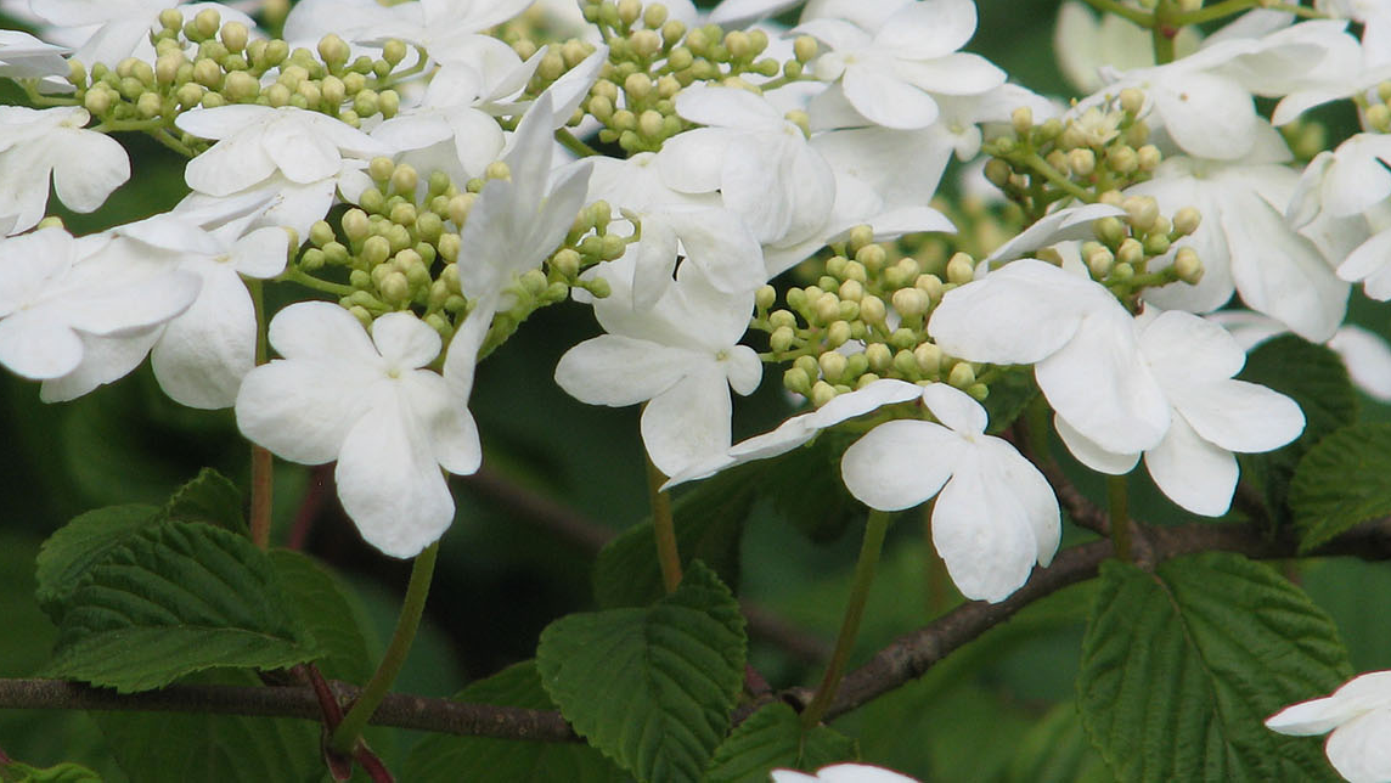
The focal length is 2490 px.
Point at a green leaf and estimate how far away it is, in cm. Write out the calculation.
Position in the image: (176, 612)
Endpoints: (57, 627), (283, 596)
Size in the image = √((283 - 57)² + (627 - 596)²) = 228 px
Actual size ≈ 2.4 cm
Distance = focal length · actual size / size in the image = 2490 · 2.4 / 228 = 26.2 cm
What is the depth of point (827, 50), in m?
0.282
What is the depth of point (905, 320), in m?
0.257
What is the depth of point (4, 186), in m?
0.258
